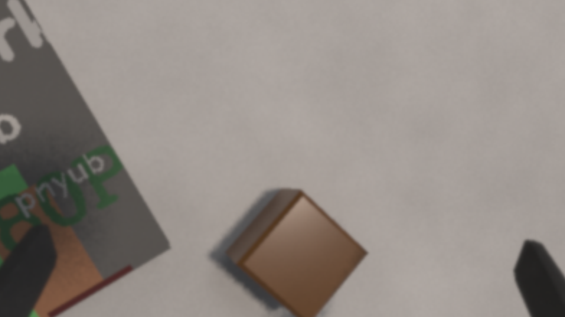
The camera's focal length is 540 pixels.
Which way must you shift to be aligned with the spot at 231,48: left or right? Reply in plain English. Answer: Pretty sure it's left.
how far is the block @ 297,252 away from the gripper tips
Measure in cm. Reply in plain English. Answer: I estimate 3 cm.
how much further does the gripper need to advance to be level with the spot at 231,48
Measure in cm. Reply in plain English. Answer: Close to 7 cm.
